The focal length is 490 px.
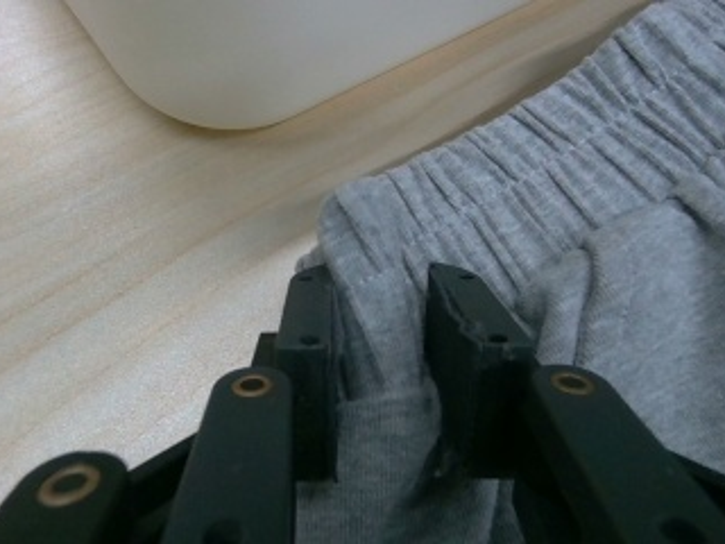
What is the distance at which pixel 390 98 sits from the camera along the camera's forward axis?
0.486ft

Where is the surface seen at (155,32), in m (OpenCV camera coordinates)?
(-0.043, -0.049, 0.099)

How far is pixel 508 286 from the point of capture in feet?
0.34

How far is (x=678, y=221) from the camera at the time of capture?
0.377 ft

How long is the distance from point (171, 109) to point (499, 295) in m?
0.09

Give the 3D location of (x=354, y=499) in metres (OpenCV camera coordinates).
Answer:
(-0.001, 0.038, 0.082)

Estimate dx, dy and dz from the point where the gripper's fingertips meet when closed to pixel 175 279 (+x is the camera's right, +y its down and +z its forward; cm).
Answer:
(-4.9, -0.6, 0.2)

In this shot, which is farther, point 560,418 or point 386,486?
point 386,486

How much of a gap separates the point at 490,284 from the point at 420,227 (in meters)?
0.02

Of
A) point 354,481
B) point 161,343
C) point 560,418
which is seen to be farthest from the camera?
point 161,343

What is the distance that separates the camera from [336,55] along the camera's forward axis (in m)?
0.12

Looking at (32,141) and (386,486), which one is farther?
(32,141)

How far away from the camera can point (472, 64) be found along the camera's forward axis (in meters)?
0.16

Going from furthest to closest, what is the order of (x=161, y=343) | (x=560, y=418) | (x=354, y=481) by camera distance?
(x=161, y=343), (x=354, y=481), (x=560, y=418)

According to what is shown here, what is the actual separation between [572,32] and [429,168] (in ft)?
0.33

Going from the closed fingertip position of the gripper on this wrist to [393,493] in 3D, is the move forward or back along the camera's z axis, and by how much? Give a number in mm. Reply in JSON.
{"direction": "back", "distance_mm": 30}

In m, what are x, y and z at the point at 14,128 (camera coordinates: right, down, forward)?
(-0.092, -0.038, 0.125)

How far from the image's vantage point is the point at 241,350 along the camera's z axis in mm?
111

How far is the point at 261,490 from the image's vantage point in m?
0.05

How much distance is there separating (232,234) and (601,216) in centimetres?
8.7

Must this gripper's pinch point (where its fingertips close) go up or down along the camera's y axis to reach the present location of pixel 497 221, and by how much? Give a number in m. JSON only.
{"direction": "up", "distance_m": 0.019}

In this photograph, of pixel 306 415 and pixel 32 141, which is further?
pixel 32 141

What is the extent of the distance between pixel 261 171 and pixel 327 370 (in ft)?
0.24

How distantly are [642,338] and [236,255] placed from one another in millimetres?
91

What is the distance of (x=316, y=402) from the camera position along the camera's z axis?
2.87 inches

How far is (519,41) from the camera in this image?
0.546ft

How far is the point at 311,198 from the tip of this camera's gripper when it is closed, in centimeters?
3.7
